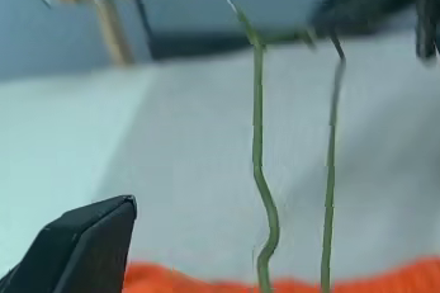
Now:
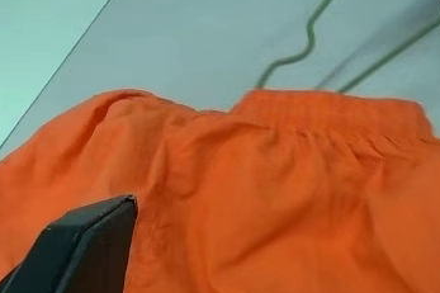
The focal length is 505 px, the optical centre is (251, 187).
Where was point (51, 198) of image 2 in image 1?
out of view
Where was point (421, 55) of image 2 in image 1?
out of view
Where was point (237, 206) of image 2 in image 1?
out of view
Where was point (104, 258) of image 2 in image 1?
on the gripper
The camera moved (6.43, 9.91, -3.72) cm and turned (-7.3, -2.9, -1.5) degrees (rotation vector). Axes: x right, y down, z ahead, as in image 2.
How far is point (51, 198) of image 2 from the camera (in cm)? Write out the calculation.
In image 1: out of view, so can't triangulate
Estimated depth ≈ 32.7 cm
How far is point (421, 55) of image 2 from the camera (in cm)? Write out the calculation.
In image 1: out of view, so can't triangulate
Estimated depth ≈ 41.6 cm
